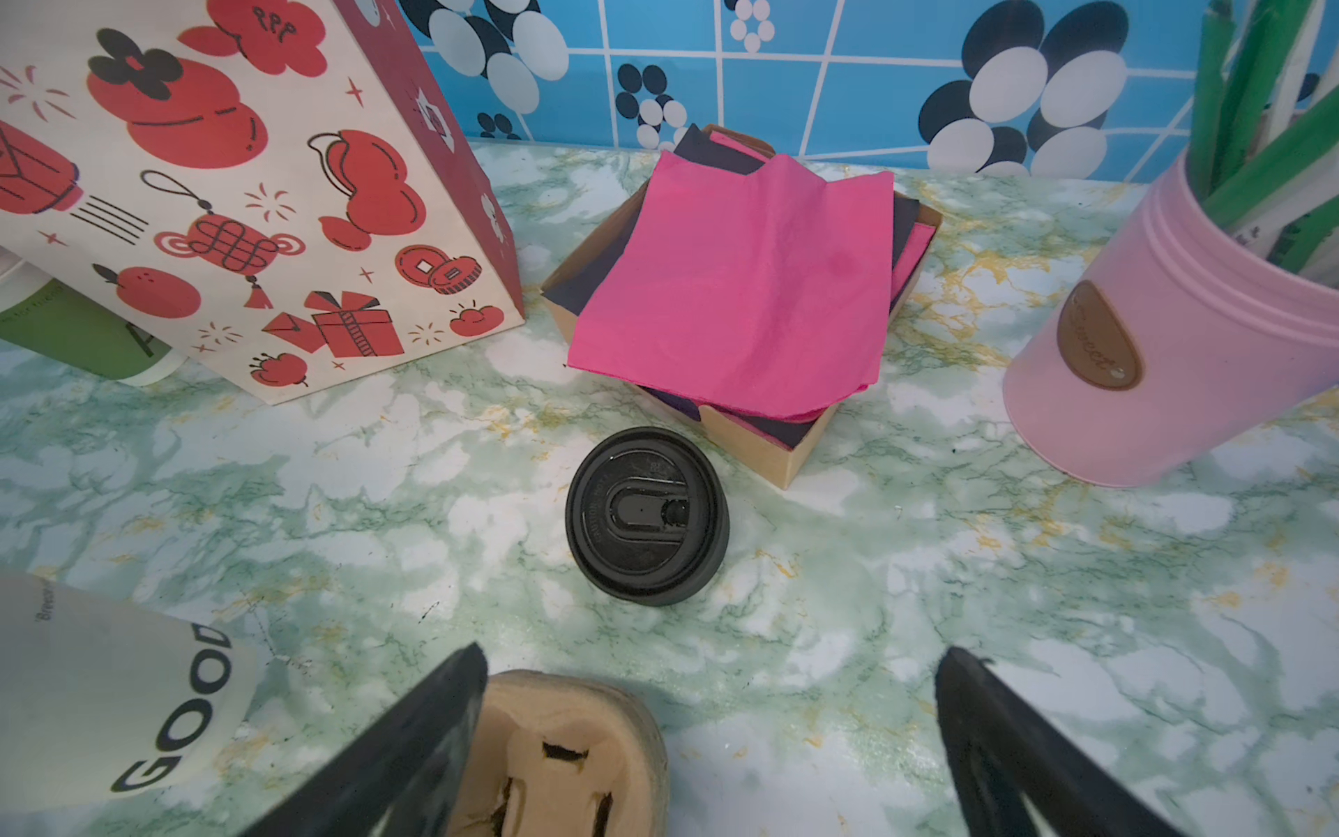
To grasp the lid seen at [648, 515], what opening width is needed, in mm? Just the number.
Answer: 89
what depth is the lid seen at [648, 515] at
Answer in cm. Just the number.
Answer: 24.6
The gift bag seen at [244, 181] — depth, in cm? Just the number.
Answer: 24.7
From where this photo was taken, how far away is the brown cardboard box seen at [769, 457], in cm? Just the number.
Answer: 27.3
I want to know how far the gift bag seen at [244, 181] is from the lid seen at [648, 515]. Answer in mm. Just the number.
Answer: 272
